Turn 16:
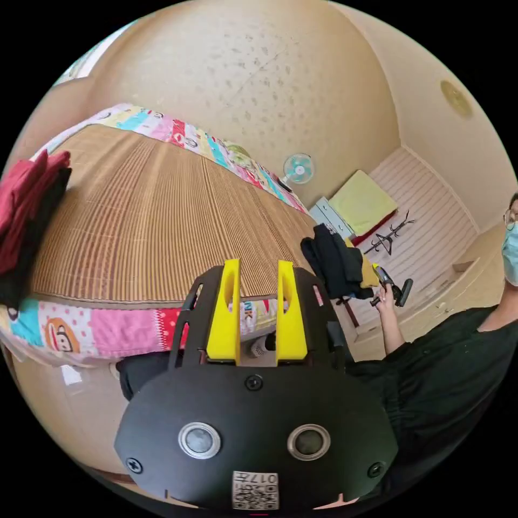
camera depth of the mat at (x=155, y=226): 33.2cm
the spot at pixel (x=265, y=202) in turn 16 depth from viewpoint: 100.2cm
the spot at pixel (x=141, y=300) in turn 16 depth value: 22.4cm
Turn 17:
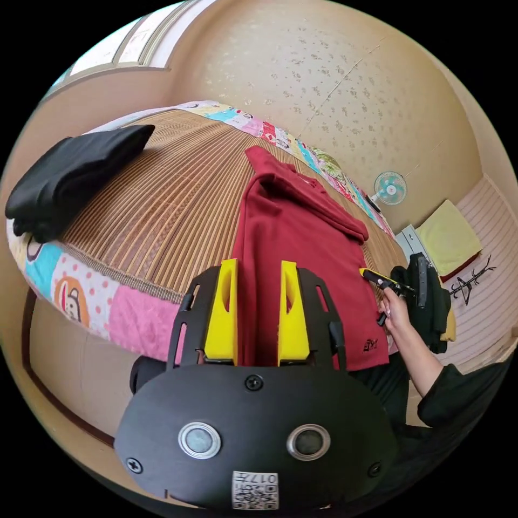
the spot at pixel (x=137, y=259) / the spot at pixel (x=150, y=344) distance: 11.0cm
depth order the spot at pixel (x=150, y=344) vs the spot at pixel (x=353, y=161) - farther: The spot at pixel (x=353, y=161)
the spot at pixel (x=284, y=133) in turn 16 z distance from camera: 145.4cm
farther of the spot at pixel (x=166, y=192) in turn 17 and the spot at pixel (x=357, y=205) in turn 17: The spot at pixel (x=357, y=205) in turn 17
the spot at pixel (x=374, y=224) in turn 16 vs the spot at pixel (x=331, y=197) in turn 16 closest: The spot at pixel (x=374, y=224) in turn 16
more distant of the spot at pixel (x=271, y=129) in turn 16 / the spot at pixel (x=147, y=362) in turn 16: The spot at pixel (x=271, y=129) in turn 16
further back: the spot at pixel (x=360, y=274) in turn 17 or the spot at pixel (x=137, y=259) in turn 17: The spot at pixel (x=360, y=274) in turn 17
